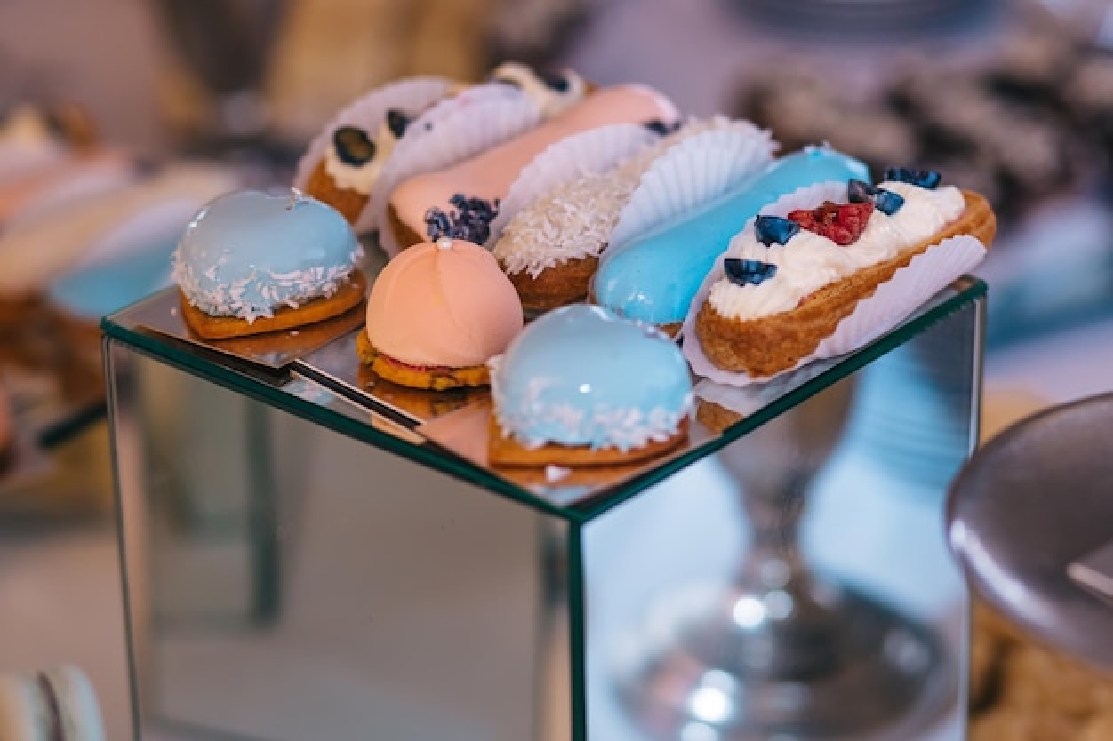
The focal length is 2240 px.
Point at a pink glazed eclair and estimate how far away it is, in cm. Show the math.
Pixel: (502, 166)
Opposite edges: (392, 230), (655, 91)
Apparent size = √((655 − 392)² + (230 − 91)²) = 297 px
Real size ≈ 9.5 cm
Depth = focal length × real size / apparent size = 2240 × 9.5 / 297 = 71.6 cm
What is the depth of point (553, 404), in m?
0.605
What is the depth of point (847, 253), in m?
0.657
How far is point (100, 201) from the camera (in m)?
1.021
